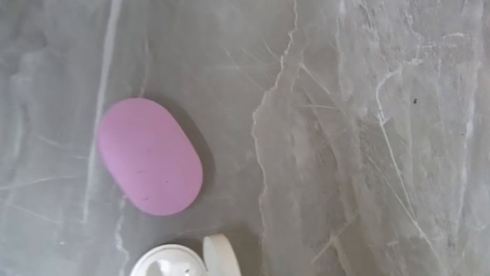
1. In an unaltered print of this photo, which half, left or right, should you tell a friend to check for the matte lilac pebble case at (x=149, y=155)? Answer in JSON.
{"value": "left"}
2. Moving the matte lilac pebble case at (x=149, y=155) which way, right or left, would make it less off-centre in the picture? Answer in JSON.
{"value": "right"}
